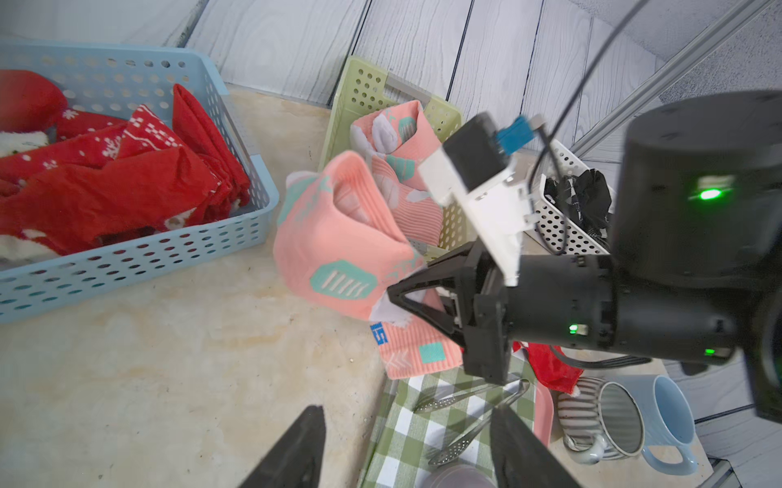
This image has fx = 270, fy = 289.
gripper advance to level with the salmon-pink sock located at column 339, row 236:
0.104 metres
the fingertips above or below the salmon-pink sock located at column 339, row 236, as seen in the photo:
Below
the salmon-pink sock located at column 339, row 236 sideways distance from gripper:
Left: 0.040 metres
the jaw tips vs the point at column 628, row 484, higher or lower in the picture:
Higher
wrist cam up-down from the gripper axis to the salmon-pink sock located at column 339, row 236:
Up: 0.018 metres
